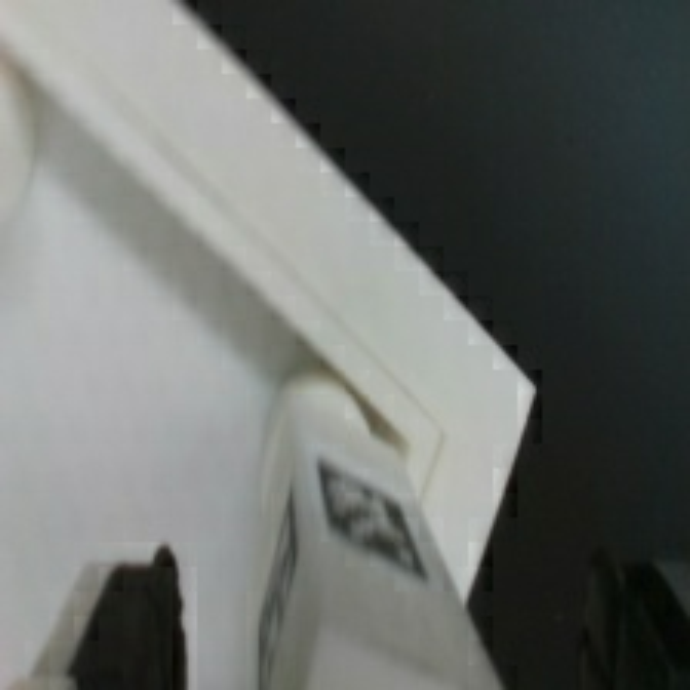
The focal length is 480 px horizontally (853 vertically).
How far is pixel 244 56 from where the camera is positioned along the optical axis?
0.152m

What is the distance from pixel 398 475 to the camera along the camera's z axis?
11.9 centimetres

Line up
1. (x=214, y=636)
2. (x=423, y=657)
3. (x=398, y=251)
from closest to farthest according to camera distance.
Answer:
(x=423, y=657)
(x=398, y=251)
(x=214, y=636)

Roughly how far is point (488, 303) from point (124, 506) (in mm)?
125

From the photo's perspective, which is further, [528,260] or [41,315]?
[528,260]

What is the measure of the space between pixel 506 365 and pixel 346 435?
0.049m

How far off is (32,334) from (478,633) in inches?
6.14

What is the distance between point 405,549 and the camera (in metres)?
0.093

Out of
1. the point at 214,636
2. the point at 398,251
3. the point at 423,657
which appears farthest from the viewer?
the point at 214,636

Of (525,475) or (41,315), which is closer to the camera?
(41,315)

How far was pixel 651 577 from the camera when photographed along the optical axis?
0.246 ft

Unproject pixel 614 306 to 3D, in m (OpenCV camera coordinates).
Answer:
(0.094, -0.007, 0.173)

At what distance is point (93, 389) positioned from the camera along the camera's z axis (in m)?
0.151

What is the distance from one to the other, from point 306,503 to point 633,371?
140mm

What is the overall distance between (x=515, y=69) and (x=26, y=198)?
15.6cm

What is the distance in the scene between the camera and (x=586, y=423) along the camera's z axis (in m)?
0.175

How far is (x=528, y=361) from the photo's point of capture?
0.559ft

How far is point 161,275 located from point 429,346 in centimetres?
8.3

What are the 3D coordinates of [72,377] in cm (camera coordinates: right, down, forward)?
(-8.5, 0.7, 15.0)

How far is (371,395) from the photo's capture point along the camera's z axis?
135 millimetres

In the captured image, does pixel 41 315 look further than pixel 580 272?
No

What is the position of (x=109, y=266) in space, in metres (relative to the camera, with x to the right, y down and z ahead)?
(-0.074, -0.013, 0.149)

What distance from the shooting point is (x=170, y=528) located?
0.156m
